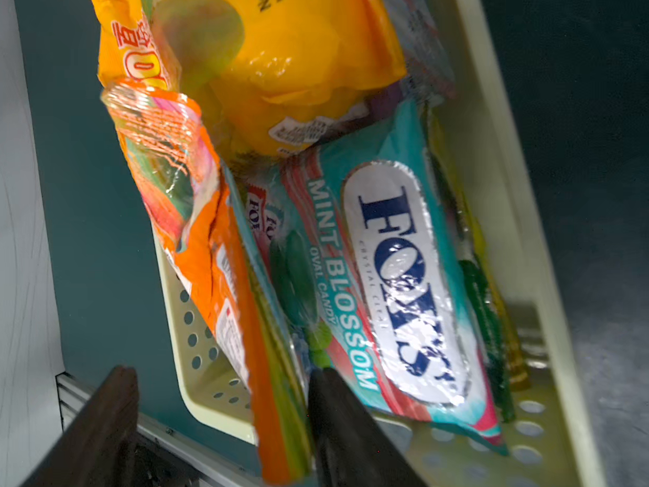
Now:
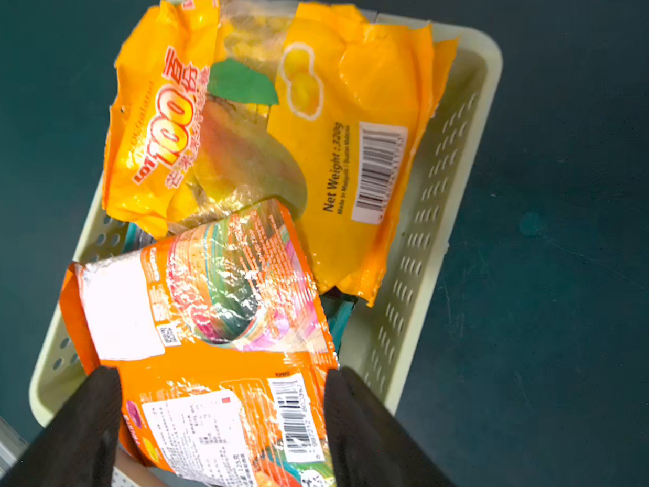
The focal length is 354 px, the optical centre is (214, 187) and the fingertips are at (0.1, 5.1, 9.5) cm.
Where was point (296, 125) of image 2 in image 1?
out of view
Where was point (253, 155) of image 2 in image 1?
[181, 31]
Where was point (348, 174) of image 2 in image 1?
out of view
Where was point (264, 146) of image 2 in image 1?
[180, 9]
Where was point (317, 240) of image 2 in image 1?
[275, 44]
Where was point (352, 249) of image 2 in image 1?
[322, 24]
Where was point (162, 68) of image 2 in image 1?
[117, 42]
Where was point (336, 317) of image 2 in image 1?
[394, 125]
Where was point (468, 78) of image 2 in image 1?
out of view
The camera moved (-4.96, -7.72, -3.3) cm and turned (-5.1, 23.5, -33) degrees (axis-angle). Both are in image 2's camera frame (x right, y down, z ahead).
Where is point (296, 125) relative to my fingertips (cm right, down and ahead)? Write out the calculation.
In image 1: out of view, so can't triangulate
Depth ≈ 17.0 cm
Right of the camera ≈ 3.9 cm
Down from the camera ≈ -2.8 cm
Offset = (right, down, depth) - fingertips = (3.9, -2.8, 17.0) - (0.1, 5.1, 9.5) = (3.8, -7.9, 7.5) cm
Between the fingers? no
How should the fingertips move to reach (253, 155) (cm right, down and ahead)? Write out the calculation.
In image 1: (181, 31)
Lens distortion: small
Corrected for the turn = (181, 31) rotated by (5.1, -23.5, 33) degrees = (142, -56)
Shift in y = -56 - 155 = -211 px
Pixels from centre = -56 - 187 = -243 px
Depth = (focal length × move down - pixels from centre × move ahead) / shift = (354 × (-7.72) - (-243) × (-3.3)) / (-211) = (-2732.88 - 801.9) / (-211) = -3534.78 / (-211) = 16.8 cm
Right of the camera = (x - centre x) × depth / focal length = (253 - 214) × 16.8 / 354 = 1.9 cm
Down from the camera = (y - centre y) × depth / focal length = (155 - 187) × 16.8 / 354 = -1.5 cm
Offset = (right, down, depth) - fingertips = (1.9, -1.5, 16.8) - (0.1, 5.1, 9.5) = (1.8, -6.6, 7.3) cm
Between the fingers? no
